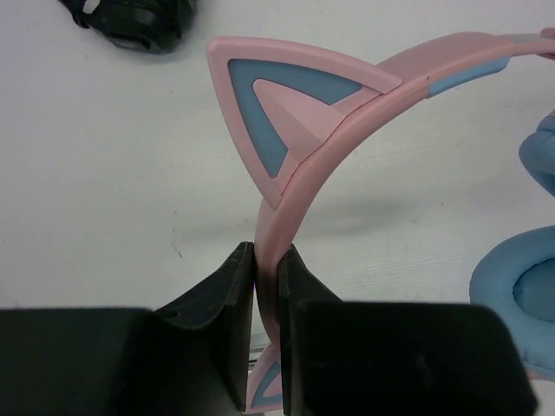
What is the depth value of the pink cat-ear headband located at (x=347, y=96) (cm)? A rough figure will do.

Somewhere near 9 centimetres.

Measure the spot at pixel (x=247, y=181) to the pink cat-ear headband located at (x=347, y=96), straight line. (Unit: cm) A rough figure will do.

Roughly 34 centimetres.

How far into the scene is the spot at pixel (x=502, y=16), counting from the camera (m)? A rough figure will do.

0.40 metres.

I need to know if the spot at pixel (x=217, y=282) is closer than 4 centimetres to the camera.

no

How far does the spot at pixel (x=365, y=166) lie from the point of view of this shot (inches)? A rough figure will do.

Looks like 16 inches.

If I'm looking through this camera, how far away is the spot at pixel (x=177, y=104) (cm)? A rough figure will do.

That's 43 centimetres.

